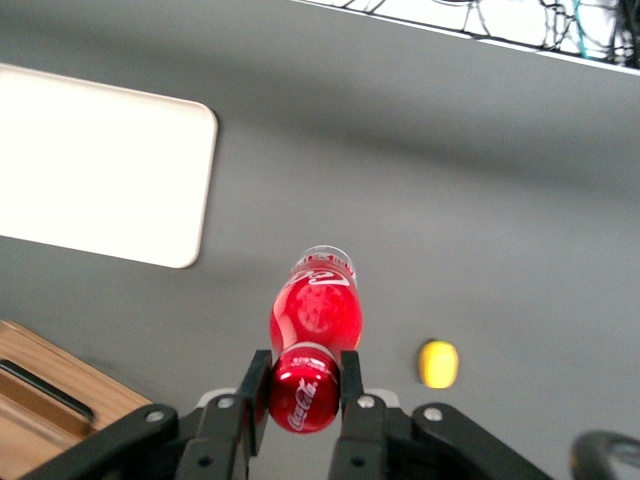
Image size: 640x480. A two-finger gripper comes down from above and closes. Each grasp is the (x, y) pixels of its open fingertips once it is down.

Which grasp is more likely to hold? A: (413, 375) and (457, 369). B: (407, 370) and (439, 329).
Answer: A

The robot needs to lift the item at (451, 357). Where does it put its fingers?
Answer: [[415, 377], [452, 341]]

